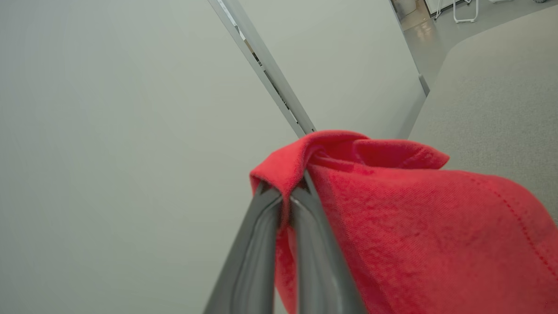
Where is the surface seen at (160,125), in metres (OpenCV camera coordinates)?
(-0.262, -0.071, 0.501)

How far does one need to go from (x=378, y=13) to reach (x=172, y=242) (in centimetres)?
127.9

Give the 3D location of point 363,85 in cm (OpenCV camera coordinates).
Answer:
(36.1, -30.3, 96.8)

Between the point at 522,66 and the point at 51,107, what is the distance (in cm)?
111.2

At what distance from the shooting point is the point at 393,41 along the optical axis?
1147mm

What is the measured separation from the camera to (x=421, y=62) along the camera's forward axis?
7.139 ft

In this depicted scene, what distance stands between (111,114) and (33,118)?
118 millimetres

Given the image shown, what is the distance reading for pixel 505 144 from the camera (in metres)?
0.45

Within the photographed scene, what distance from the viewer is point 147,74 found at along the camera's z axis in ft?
1.59

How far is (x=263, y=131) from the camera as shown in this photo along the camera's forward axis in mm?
671

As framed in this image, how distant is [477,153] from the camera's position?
476mm

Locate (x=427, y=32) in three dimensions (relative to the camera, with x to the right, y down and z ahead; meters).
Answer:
(1.846, -1.552, 2.773)

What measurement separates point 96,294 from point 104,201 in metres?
0.18

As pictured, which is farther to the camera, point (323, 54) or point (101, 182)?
point (323, 54)

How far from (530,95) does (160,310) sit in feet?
3.20

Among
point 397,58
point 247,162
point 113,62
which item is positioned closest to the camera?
point 113,62

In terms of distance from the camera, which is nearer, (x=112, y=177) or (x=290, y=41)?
(x=112, y=177)

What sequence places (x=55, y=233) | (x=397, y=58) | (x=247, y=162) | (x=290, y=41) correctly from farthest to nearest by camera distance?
(x=397, y=58)
(x=290, y=41)
(x=247, y=162)
(x=55, y=233)

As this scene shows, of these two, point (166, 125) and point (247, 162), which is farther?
point (247, 162)

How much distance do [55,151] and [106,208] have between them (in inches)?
5.32

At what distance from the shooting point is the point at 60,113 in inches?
15.45

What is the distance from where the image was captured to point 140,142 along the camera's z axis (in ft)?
1.56

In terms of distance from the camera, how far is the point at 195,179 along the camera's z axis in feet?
1.78
